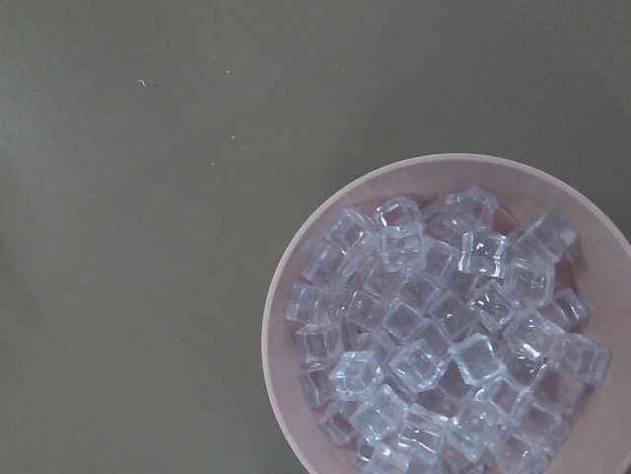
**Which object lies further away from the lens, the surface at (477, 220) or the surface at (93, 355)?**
the surface at (93, 355)

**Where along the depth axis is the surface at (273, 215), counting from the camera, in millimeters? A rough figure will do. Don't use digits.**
three hundred forty-five millimetres

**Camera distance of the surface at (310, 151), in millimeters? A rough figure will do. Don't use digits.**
three hundred forty-one millimetres

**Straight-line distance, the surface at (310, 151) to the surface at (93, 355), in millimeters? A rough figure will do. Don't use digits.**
two hundred thirty-six millimetres

